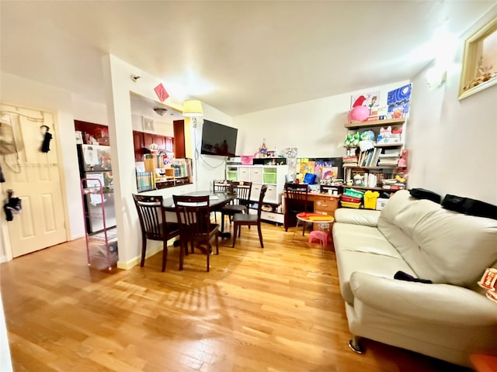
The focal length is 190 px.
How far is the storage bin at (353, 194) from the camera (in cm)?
306.0
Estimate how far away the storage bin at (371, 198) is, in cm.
291.6
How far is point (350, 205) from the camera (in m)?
3.080
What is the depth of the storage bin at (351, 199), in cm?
307.2
